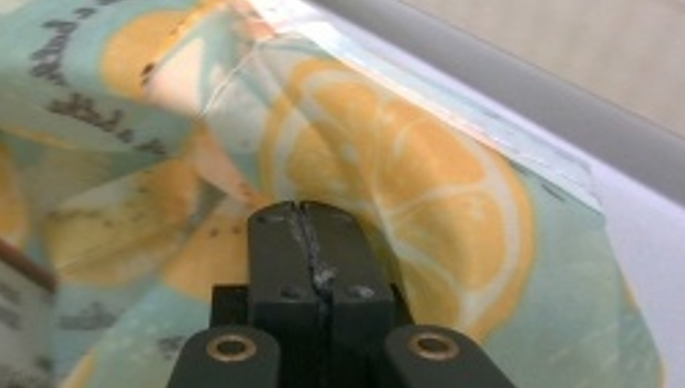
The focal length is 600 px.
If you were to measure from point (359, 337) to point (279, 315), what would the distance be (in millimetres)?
11

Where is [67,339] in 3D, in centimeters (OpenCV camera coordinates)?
(-5.7, 3.0, 11.6)

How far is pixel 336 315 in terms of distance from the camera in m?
0.078

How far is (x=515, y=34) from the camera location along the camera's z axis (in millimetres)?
148

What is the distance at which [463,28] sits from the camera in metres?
0.159

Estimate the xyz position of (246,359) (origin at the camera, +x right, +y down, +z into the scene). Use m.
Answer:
(-0.011, 0.019, 0.068)

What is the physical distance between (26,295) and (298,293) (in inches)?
2.31

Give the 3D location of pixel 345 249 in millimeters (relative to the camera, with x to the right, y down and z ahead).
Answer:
(0, 8, 92)

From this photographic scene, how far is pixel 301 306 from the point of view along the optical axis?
0.077m

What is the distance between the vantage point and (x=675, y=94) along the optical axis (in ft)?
0.428

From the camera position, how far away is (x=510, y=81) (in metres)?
0.155

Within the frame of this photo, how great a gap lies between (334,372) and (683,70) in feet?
0.304

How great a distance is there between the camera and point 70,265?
0.125 m

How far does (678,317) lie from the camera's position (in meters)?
0.124

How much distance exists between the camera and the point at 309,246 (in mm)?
94
